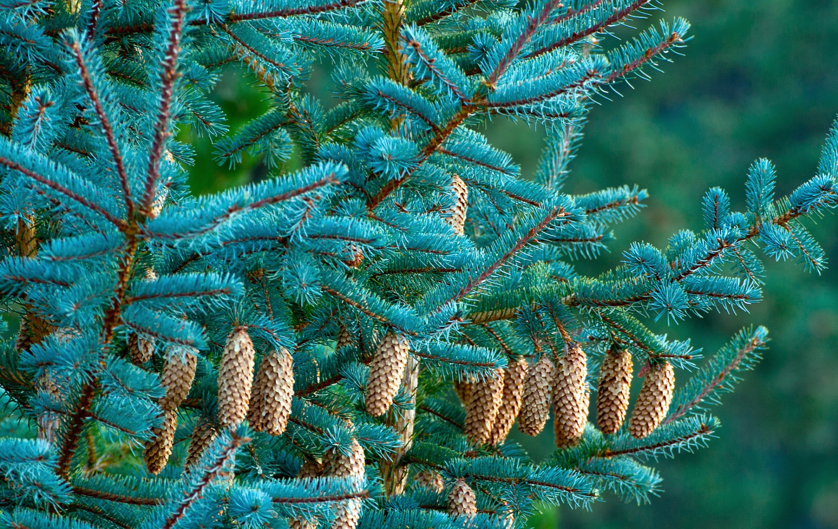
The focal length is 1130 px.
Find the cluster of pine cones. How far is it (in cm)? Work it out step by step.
Pixel: (565, 397)
Edges: (464, 404), (674, 387)
Size in the image = sqrt((674 - 464)**2 + (404 - 387)**2) = 211 px
Real size ~ 17.4 cm
Depth = focal length * real size / size in the image = 1130 * 17.4 / 211 = 93.2 cm
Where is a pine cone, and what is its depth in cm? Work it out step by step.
Pixel: (571, 397)
Edges: (566, 446), (574, 343)
Size in the image = sqrt((574 - 566)**2 + (446 - 343)**2) = 103 px
Real size ~ 8.4 cm
Depth = focal length * real size / size in the image = 1130 * 8.4 / 103 = 92.2 cm
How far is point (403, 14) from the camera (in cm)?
99.7
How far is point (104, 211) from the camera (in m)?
0.741
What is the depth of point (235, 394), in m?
0.792
